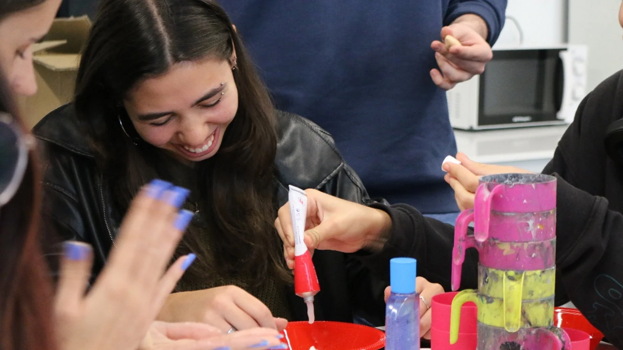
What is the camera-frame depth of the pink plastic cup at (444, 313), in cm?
212.8
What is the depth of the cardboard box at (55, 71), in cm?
269.4
